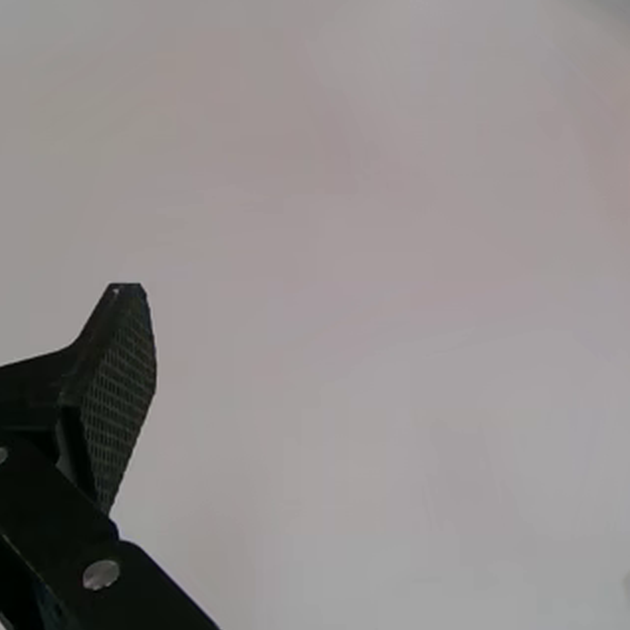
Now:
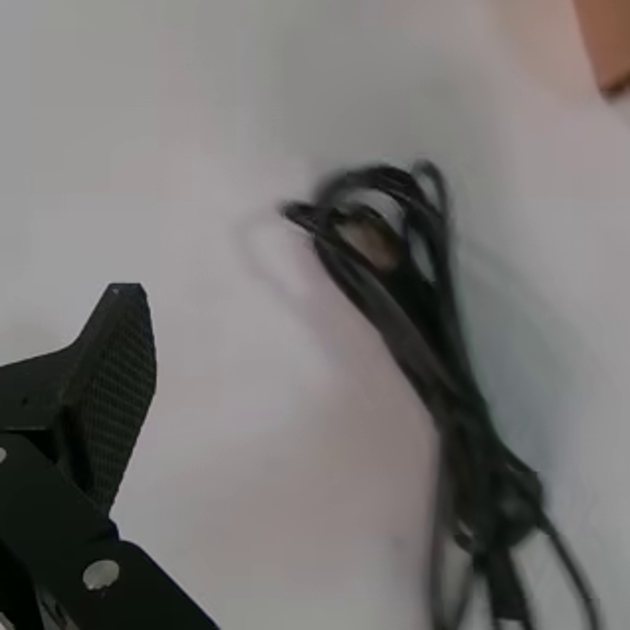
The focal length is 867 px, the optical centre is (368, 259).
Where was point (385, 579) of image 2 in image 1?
out of view
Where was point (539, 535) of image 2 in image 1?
out of view
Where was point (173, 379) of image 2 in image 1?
out of view
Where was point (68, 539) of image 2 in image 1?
on the gripper
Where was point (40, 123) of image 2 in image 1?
[505, 506]
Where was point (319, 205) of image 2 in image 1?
out of view
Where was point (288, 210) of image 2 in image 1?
out of view
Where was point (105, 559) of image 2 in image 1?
on the gripper
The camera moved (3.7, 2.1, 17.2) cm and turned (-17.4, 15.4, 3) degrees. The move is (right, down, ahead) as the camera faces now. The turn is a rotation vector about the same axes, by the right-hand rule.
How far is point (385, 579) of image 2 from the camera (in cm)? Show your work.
In image 1: out of view, so can't triangulate
Estimated depth ≈ 22.2 cm
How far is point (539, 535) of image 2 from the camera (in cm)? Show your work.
In image 1: out of view, so can't triangulate
Estimated depth ≈ 24.1 cm
